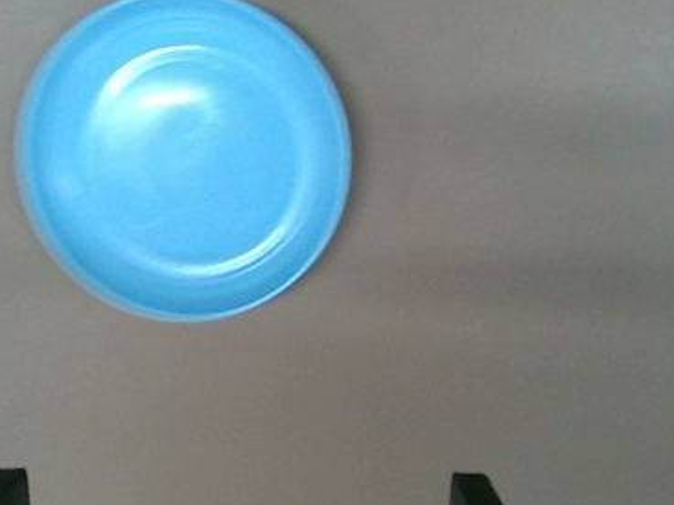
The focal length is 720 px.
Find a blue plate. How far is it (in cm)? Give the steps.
Pixel: (186, 150)
Edge pixels: (17, 155), (348, 155)
Size in pixels = 348 - 17 = 331 px
Real size ≈ 20.1 cm
Distance from the camera = focal length · real size / size in pixels = 720 · 20.1 / 331 = 43.7 cm
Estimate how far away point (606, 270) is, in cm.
46.1
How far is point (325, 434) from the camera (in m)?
0.49
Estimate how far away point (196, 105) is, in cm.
44.2
